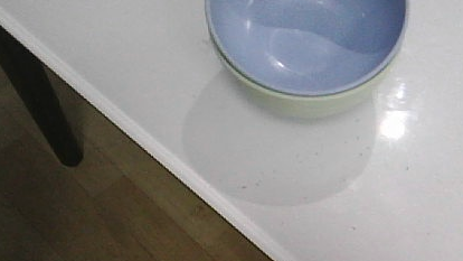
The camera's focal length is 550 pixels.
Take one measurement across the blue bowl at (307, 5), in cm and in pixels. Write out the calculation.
Real size ≈ 13.3 cm
Edges: (206, 5), (406, 5)
Size in pixels = 406 - 206 = 200 px
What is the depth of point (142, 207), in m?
1.173
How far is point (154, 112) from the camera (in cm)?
40.5
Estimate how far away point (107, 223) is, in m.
1.153
